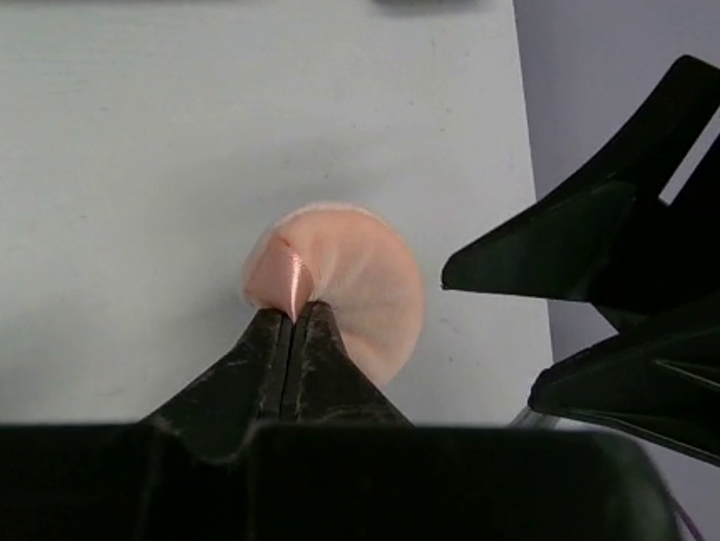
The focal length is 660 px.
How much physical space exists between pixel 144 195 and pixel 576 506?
1.016 feet

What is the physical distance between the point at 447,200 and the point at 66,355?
365mm

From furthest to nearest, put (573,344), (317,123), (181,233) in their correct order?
(573,344), (317,123), (181,233)

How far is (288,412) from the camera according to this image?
0.084m

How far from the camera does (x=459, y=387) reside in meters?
0.588

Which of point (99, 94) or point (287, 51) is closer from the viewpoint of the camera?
point (99, 94)

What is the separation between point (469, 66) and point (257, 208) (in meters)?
0.314

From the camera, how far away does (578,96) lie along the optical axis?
0.734 metres

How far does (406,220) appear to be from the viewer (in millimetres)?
514

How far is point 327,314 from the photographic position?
0.134 metres

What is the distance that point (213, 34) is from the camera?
0.348 metres

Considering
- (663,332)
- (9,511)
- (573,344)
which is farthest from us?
(573,344)

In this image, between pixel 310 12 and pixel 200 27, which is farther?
pixel 310 12

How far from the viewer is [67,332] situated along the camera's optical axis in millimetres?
283

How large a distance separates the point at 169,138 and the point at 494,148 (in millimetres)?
398

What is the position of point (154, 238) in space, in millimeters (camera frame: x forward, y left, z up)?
(320, 102, 16)

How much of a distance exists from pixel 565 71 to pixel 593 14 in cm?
6.5

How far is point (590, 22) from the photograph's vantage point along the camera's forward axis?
27.84 inches

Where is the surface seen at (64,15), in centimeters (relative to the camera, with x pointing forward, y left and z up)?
(27.7, 13.1, 11.2)

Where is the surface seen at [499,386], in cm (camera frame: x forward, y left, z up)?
(65.6, -13.6, -11.2)

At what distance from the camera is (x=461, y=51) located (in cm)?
58.9

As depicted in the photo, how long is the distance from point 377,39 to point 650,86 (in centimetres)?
36.2

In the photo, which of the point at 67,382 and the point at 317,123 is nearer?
the point at 67,382
